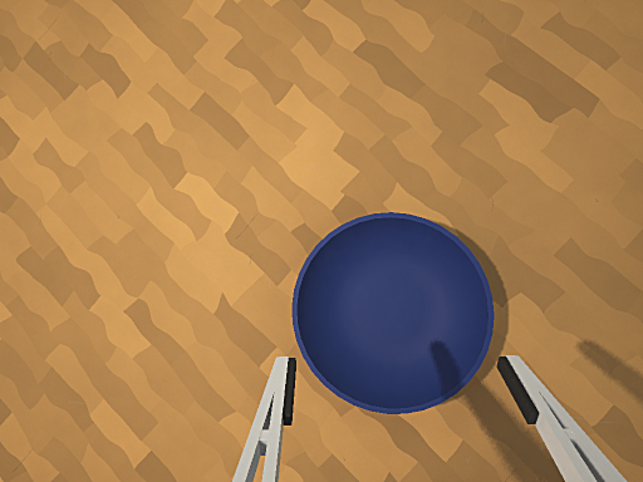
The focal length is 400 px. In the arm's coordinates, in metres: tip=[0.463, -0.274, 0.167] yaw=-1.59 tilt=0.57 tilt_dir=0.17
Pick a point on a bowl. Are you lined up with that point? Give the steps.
Bowl: pixel (392, 313)
Where the gripper would land: (384, 320)
Error right in the image ≈ 0.005 m
Error up in the image ≈ 0.005 m
Image right, in the arm's axes = (cos(yaw), sin(yaw)) = (cos(-1.59), sin(-1.59)) = (-0.019, -1.000)
Image up, in the arm's axes = (-sin(yaw), cos(yaw)) = (1.000, -0.019)
Move = error right × image right + error up × image up = 0.005 × (-0.019, -1.000) + 0.005 × (1.000, -0.019) = (0.005, -0.005) m
Goal = tip + move = (0.463, -0.274) + (0.005, -0.005) = (0.468, -0.279) m
Length of the move = √(0.005² + (-0.005)²) = 0.007 m
Lined up (within 0.02 m)? 0.007 < 0.02, so yes
